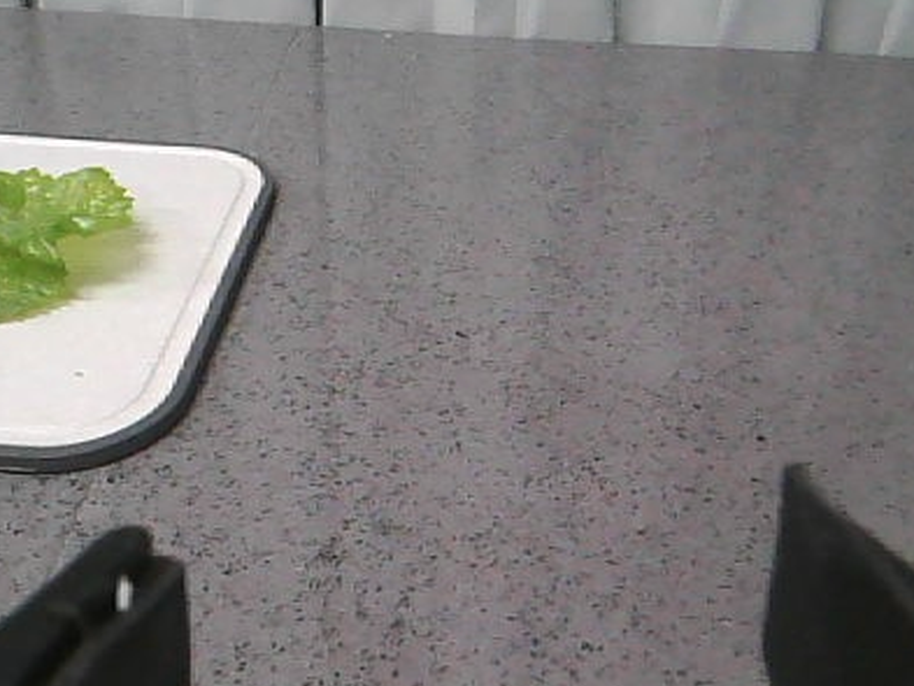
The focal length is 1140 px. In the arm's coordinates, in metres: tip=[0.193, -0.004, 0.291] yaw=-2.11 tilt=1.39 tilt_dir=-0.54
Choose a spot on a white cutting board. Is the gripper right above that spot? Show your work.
White cutting board: at (156, 340)
Going straight down, the gripper lands: below the picture
Offset right in the picture ≈ -0.120 m
Offset up in the picture ≈ 0.293 m
Picture right, in the arm's axes = (cos(yaw), sin(yaw)) = (cos(-2.11), sin(-2.11)) = (-0.513, -0.858)
Picture up, in the arm's axes = (-sin(yaw), cos(yaw)) = (0.858, -0.513)
Move = offset right × picture right + offset up × picture up = -0.120 × (-0.513, -0.858) + 0.293 × (0.858, -0.513) = (0.313, -0.047) m
New position = tip + move = (0.193, -0.004) + (0.313, -0.047) = (0.506, -0.051) m
Distance to move = √(0.313² + (-0.047)²) = 0.317 m
Lined up (within 0.02 m)? 0.317 ≥ 0.02, so no
